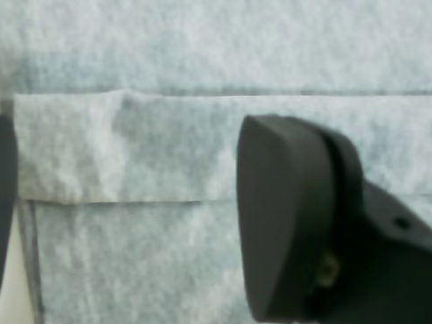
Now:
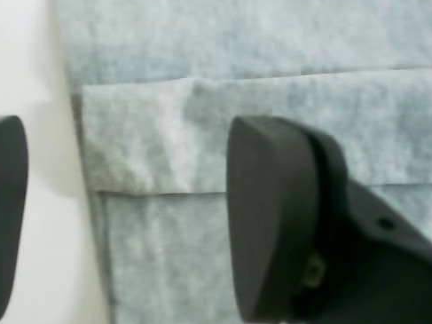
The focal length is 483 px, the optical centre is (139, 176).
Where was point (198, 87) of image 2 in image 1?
[127, 100]
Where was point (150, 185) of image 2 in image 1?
[79, 195]
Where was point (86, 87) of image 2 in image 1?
[17, 96]
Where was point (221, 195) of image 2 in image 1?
[146, 204]
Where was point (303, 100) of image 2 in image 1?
[224, 120]
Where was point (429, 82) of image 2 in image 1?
[329, 108]
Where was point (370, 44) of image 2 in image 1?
[282, 67]
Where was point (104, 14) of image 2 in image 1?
[33, 18]
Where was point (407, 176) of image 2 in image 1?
hidden
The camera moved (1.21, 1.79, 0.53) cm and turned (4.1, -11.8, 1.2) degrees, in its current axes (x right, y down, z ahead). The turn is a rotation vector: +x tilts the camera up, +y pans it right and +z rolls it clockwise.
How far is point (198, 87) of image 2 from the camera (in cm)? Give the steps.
Same point in image 1: (127, 100)
Lens distortion: small
Without the rotation = (127, 100) rotated by (-4.1, 11.8, -1.2) degrees = (226, 133)
Disparity in y = 133 − 87 = 46 px
Pixels from centre = 133 − 176 = -43 px
Depth = (focal length × move down − pixels from centre × move ahead) / disparity = (483 × 1.79 − (-43) × 0.53) / 46 = (864.57 − (-22.79)) / 46 = 887.36 / 46 = 19.3 cm
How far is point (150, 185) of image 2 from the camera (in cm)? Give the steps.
Same point in image 1: (79, 195)
Lens distortion: small
Without the rotation = (79, 195) rotated by (-4.1, 11.8, -1.2) degrees = (180, 230)
Disparity in y = 230 − 185 = 45 px
Pixels from centre = 230 − 176 = 54 px
Depth = (focal length × move down − pixels from centre × move ahead) / disparity = (483 × 1.79 − 54 × 0.53) / 45 = (864.57 − 28.62) / 45 = 835.95 / 45 = 18.6 cm
